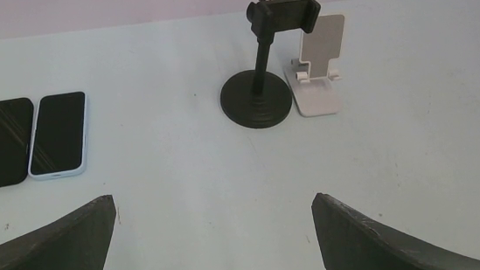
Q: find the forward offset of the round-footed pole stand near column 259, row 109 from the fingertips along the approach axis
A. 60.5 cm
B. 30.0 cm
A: B
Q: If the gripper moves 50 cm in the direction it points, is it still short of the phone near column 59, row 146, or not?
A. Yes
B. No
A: B
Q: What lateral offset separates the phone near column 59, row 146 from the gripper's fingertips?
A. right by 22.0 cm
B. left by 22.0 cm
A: B
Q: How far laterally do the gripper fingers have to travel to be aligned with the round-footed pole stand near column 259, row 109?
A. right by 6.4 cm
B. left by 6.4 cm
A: A
